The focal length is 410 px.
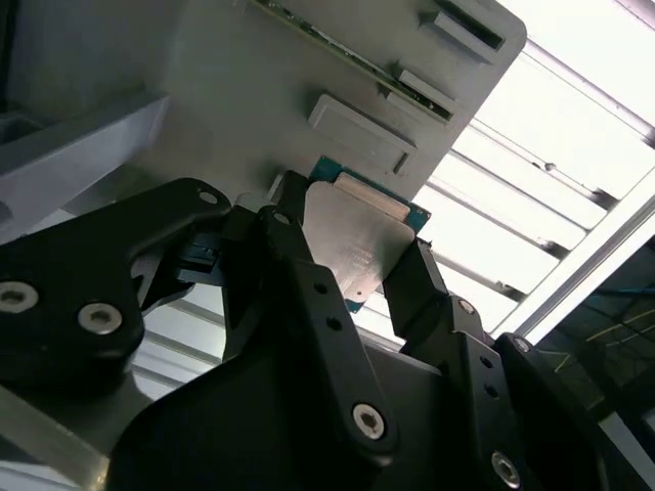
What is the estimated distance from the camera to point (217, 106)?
209 mm

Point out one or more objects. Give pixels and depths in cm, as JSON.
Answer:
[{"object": "grey fixture plate", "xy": [204, 91], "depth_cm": 20.6}, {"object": "cpu", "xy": [359, 240], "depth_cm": 14.2}]

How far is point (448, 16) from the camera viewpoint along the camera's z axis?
168mm

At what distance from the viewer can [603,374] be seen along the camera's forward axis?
132.6cm

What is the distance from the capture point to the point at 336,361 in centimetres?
6.8

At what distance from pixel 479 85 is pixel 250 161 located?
12.5cm

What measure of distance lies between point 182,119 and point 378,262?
13.6 cm

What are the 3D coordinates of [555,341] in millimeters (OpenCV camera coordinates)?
(767, 327, 1344)

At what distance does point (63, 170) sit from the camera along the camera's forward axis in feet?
0.446

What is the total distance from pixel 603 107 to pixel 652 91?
0.95 inches

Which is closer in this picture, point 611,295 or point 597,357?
point 611,295

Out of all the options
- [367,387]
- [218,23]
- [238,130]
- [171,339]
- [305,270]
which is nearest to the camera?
[367,387]

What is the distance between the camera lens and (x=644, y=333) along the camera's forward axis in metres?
1.330

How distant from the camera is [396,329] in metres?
0.134

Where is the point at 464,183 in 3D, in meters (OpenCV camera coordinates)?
(0.081, -0.035, 0.236)

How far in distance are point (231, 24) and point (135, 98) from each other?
0.191ft

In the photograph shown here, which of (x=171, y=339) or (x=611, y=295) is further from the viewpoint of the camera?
(x=611, y=295)

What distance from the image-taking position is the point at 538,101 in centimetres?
21.3
